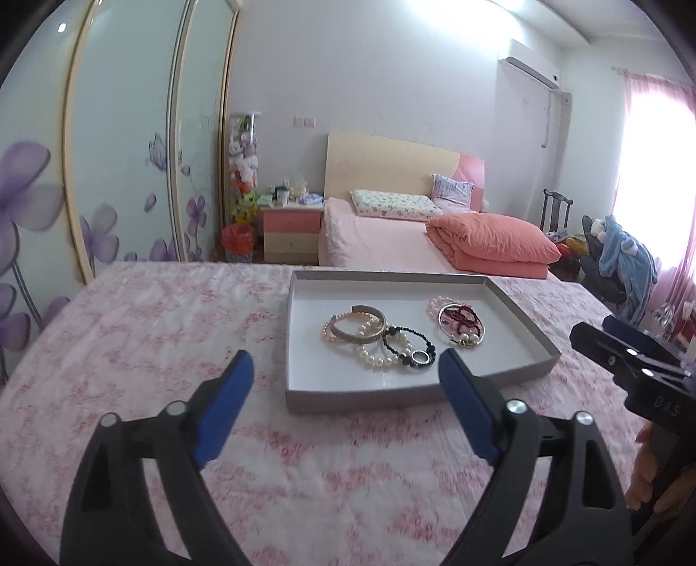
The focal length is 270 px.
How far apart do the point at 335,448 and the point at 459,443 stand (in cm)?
11.0

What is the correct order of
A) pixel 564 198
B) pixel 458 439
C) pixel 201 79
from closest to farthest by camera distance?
pixel 458 439 → pixel 201 79 → pixel 564 198

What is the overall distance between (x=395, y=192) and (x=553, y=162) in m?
2.13

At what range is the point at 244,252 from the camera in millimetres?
1869

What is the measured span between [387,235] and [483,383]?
4.939ft

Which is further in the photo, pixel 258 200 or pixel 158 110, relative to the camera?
pixel 258 200

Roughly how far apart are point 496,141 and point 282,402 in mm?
2858

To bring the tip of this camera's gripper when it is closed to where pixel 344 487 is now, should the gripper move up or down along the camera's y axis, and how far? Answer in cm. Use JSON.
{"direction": "down", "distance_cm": 11.7}

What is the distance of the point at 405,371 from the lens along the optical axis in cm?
26.9

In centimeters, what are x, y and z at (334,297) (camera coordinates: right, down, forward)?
(-1.7, 1.9, 37.6)

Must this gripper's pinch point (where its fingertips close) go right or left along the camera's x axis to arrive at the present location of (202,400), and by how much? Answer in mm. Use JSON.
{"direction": "left", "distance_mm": 44}

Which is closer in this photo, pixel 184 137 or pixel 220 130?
pixel 184 137

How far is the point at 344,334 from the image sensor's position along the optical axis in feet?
0.95

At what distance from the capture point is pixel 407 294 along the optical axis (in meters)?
0.40

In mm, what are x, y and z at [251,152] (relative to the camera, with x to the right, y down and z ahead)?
(-729, -1001, 1768)

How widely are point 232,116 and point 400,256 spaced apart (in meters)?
1.68

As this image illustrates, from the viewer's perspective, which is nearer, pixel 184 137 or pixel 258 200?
pixel 184 137

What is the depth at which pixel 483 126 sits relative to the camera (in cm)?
199.7

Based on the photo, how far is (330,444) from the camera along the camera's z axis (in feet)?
0.62

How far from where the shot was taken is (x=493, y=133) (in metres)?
2.03

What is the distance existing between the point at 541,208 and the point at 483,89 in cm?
153.4

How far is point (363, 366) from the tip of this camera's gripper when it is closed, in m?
0.15

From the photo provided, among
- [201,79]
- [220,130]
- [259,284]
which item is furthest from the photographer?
[220,130]

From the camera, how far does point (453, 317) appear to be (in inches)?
13.37

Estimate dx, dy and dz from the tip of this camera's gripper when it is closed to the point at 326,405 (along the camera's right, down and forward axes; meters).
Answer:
(-0.017, 0.067, 0.077)

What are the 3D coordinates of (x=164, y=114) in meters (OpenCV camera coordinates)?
(-0.940, -0.873, 0.925)

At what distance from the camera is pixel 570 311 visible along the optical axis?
41.1 cm
